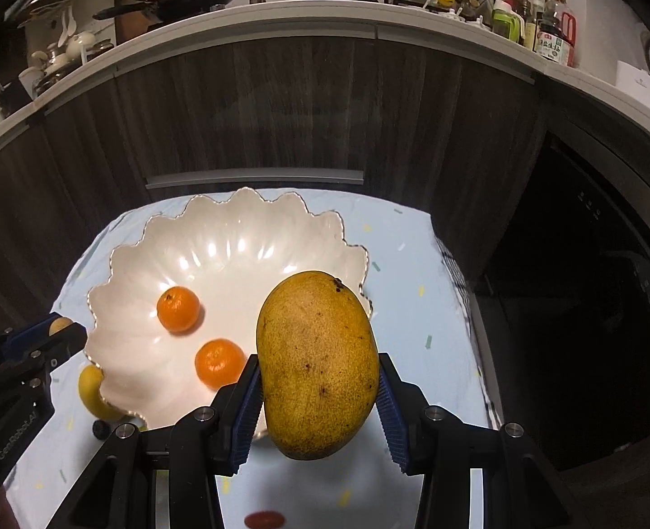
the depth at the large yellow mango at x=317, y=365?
roughly 90 mm
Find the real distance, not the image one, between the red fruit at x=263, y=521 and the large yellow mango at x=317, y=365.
roughly 163 mm
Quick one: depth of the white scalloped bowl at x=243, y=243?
roughly 329 mm
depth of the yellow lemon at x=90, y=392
roughly 158 mm
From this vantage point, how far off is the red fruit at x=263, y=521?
roughly 135 mm
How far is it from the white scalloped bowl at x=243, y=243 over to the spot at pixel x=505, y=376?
roughly 777 mm
